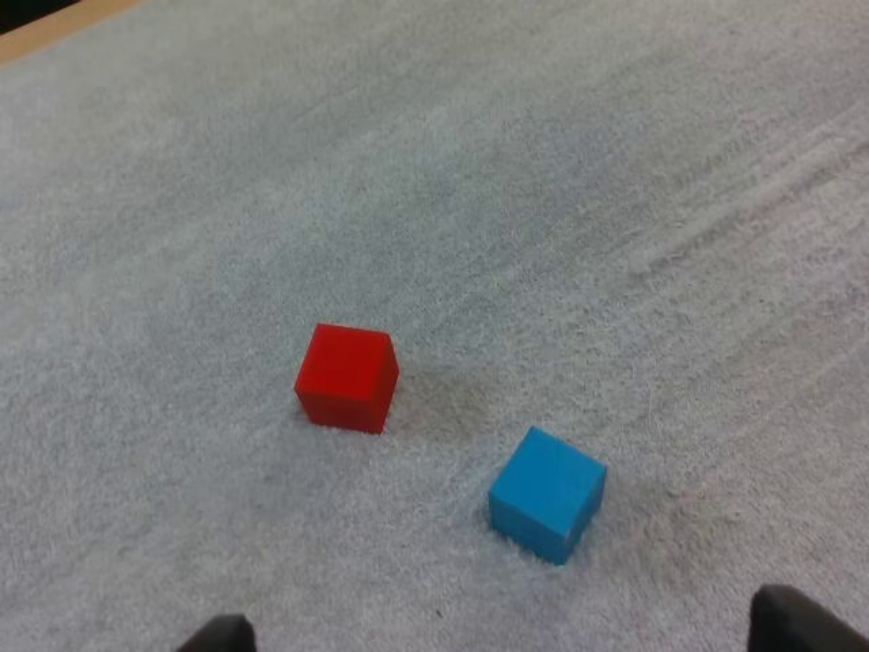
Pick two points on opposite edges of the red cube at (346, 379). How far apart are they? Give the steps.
True span ≈ 4.2 cm
Edge pixels: (339, 426), (354, 329)
Span in the image = √((354 - 339)² + (426 - 329)²) = 98 px
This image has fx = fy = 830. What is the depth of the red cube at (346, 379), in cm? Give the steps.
Distance = focal length × true span / span in the image = 830 × 4.2 / 98 = 35.6 cm
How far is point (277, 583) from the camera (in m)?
0.330
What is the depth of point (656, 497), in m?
0.348
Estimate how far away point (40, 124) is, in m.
0.460
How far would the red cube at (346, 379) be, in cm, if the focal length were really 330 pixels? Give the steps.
Distance = focal length × true span / span in the image = 330 × 4.2 / 98 = 14.1 cm
